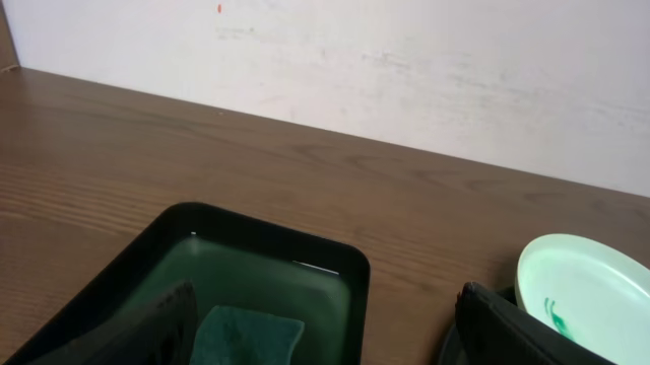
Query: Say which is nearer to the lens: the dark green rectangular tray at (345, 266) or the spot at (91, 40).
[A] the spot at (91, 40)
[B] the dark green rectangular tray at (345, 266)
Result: [B]
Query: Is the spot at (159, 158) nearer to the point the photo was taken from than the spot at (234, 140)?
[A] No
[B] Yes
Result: [B]
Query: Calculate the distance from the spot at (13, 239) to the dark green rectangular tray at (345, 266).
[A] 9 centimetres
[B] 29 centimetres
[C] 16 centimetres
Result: [B]
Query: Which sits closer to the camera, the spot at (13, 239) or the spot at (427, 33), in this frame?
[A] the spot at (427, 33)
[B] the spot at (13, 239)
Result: [B]
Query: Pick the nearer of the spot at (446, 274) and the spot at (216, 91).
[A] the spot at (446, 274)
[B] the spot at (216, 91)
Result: [A]
